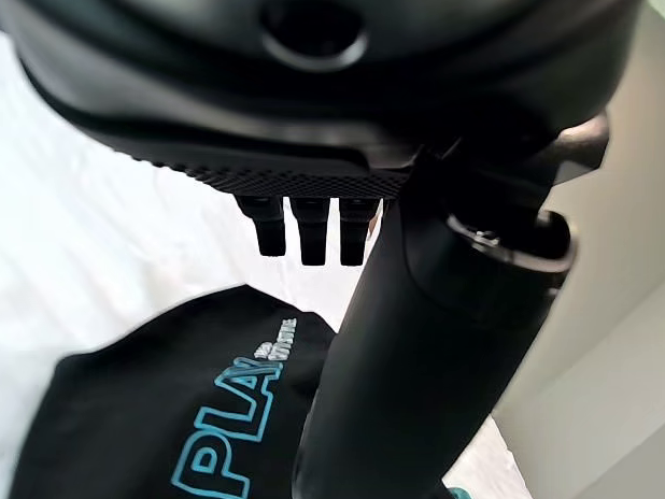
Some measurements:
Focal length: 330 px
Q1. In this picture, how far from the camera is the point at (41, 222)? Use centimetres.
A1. 32.6 cm or so.

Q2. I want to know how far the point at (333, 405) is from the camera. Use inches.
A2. Around 3.0 in.

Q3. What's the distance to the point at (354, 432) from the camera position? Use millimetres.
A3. Approximately 71 mm.

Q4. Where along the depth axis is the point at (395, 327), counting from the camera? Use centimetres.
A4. Somewhere near 6.0 cm.

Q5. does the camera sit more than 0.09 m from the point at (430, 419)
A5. No.

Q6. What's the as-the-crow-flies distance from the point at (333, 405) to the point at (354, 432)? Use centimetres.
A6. Close to 0.7 cm.

